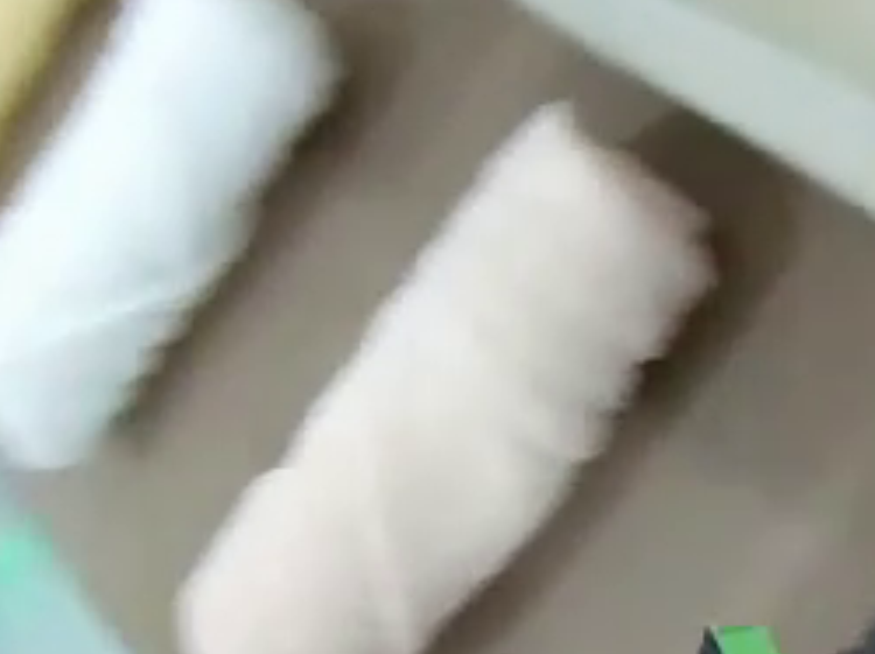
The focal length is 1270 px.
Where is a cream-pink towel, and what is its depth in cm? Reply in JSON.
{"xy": [453, 407], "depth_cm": 37.0}
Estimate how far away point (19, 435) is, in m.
0.514
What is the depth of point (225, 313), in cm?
51.9
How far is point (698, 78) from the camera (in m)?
0.308
